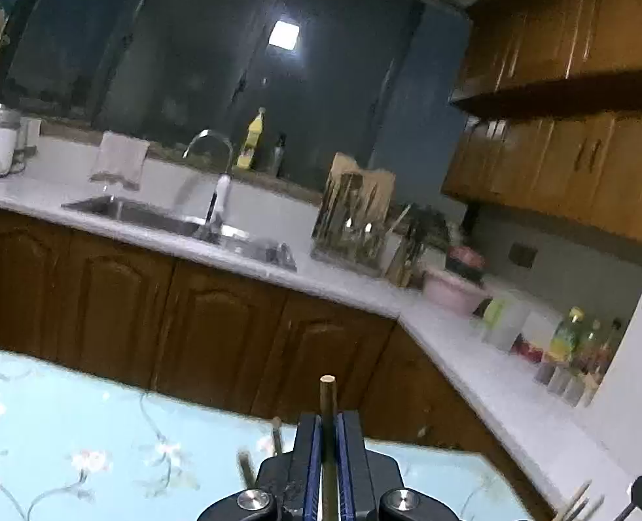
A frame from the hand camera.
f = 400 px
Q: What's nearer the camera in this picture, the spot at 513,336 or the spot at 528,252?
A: The spot at 513,336.
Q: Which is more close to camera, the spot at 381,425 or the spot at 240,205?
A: The spot at 381,425.
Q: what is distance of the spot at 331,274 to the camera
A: Roughly 1.45 metres.
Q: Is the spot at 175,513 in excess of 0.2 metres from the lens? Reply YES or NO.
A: YES.
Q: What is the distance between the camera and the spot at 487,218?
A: Roughly 1.90 metres.
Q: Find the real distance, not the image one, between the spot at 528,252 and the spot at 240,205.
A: Roughly 1.21 metres.
